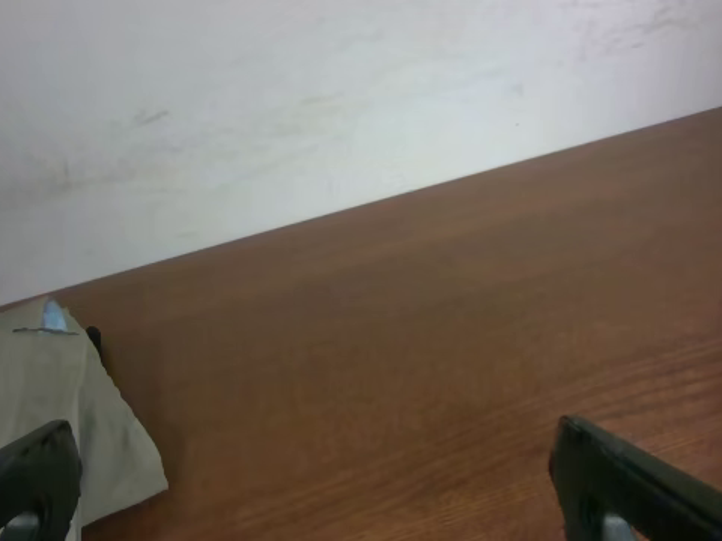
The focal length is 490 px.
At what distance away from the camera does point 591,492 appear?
0.281 ft

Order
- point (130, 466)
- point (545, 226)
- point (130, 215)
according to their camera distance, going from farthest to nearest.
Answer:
point (130, 215), point (545, 226), point (130, 466)

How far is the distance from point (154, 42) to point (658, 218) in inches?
21.34

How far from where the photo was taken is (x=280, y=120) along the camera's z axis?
1.869 ft

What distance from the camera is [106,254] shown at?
0.578 meters

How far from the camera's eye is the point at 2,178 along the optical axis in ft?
1.667

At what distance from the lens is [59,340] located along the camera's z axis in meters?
0.339

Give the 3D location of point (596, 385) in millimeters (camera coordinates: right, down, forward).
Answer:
(151, 74, 326)

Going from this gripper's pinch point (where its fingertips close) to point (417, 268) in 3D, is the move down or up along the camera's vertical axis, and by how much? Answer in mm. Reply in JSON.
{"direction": "up", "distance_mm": 36}

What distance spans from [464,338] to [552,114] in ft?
1.392

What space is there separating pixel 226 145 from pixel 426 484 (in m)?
0.438

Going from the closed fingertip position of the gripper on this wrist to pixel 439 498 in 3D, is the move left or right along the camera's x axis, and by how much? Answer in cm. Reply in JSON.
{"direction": "right", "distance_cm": 5.2}

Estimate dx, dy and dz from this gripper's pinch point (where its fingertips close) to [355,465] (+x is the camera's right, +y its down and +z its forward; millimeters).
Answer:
(5, 85, 203)

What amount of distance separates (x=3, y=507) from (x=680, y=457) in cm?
31.1

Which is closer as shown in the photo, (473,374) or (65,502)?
(65,502)

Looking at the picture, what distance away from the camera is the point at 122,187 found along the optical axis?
54.9 centimetres

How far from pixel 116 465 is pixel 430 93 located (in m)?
0.523

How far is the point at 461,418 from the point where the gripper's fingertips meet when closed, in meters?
0.242

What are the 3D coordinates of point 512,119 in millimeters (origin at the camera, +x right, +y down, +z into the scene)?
(197, -199, 657)

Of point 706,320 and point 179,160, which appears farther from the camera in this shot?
point 179,160

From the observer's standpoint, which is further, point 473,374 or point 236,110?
point 236,110

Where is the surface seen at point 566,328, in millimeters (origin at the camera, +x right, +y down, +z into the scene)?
(153, 43, 379)

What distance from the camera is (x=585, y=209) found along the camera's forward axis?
53.9 cm

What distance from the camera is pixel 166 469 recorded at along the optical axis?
0.313 metres

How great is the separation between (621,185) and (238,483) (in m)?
0.516

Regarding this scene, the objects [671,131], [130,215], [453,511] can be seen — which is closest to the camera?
[453,511]

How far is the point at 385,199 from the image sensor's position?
2.144 ft
